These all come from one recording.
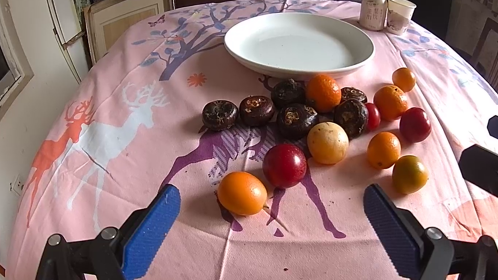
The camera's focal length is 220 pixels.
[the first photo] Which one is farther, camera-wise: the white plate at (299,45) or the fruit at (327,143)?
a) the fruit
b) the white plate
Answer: b) the white plate
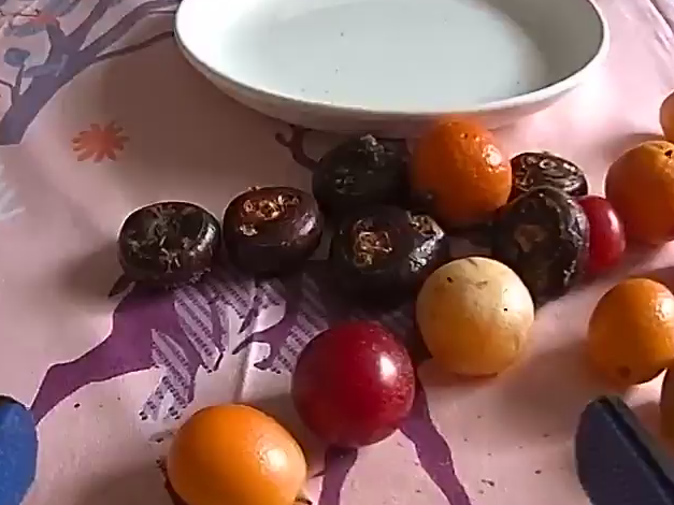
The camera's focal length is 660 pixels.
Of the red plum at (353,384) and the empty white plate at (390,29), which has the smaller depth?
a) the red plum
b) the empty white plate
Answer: a) the red plum
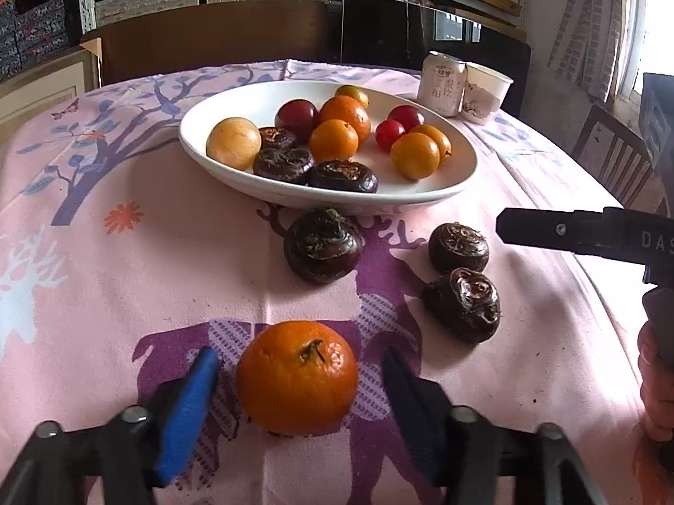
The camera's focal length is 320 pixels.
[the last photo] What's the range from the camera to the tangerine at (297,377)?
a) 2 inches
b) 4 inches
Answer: b) 4 inches
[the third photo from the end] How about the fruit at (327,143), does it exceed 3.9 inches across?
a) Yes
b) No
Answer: b) No
